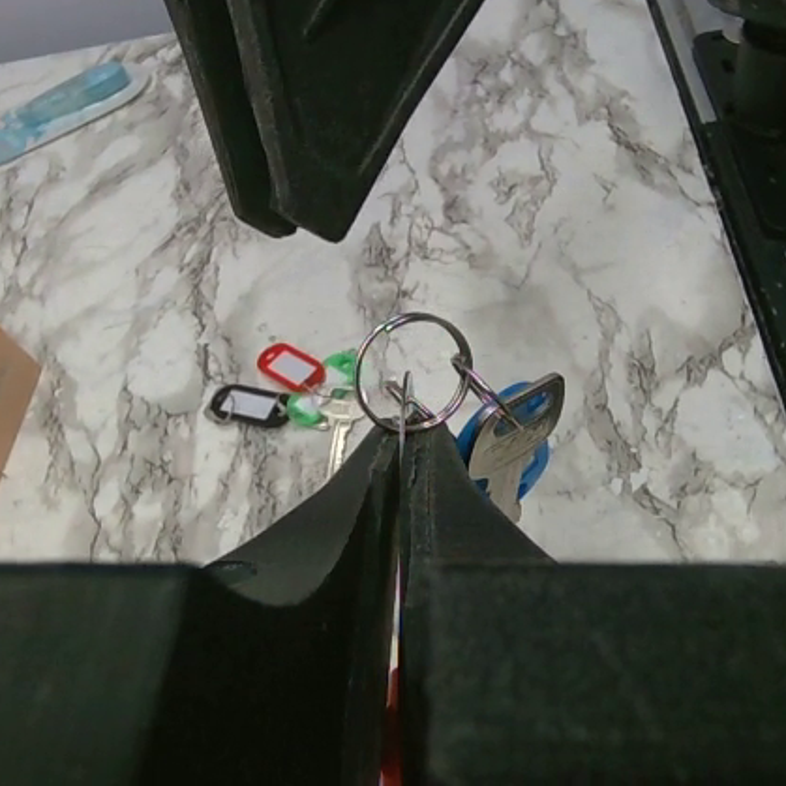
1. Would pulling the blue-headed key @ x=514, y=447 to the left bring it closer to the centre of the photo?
yes
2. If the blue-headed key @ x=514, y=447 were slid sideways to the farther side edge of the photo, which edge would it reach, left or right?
left
